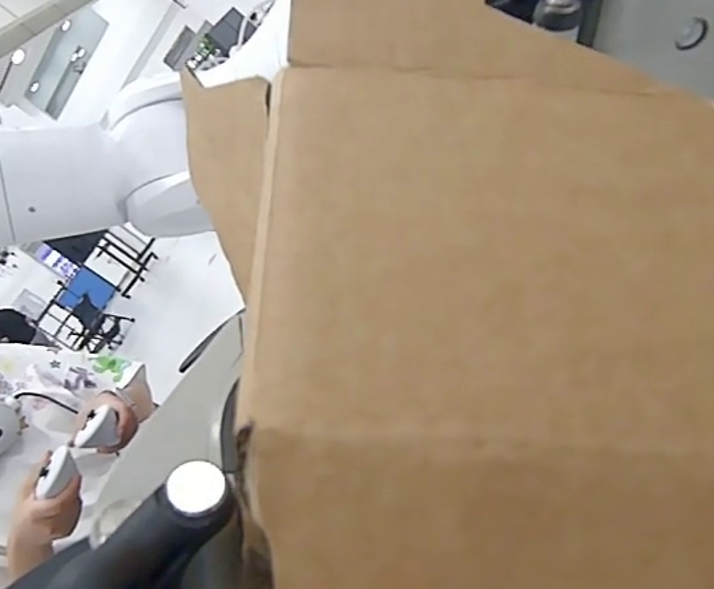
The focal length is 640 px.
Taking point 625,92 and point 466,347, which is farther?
point 625,92

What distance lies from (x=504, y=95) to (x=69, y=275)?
237.77 inches

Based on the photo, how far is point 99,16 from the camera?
6.238 m

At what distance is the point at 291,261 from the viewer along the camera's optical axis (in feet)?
0.259

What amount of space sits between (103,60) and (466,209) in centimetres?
710.6

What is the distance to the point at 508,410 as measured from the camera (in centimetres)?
6.6

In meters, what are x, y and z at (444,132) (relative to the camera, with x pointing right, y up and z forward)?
(0.014, 0.027, 0.107)

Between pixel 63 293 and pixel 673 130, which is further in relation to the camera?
pixel 63 293

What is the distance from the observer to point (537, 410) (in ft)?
0.218

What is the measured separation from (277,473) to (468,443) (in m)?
0.019

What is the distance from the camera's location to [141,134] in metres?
0.449

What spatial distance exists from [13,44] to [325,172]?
7171mm

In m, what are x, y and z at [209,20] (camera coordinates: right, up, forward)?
(-1.481, 2.752, 6.202)

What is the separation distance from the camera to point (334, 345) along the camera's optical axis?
0.069 meters

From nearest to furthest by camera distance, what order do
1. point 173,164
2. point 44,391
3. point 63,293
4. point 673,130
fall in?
point 673,130 → point 173,164 → point 44,391 → point 63,293

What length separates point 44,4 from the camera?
6.047 metres

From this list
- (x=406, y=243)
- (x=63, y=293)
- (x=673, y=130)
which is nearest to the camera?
(x=406, y=243)

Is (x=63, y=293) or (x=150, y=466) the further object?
(x=63, y=293)

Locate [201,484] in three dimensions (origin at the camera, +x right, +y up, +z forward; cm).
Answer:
(-2.1, -2.5, 8.2)

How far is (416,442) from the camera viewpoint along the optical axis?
6.2 cm

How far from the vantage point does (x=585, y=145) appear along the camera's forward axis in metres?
0.106

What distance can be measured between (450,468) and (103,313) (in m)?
5.754
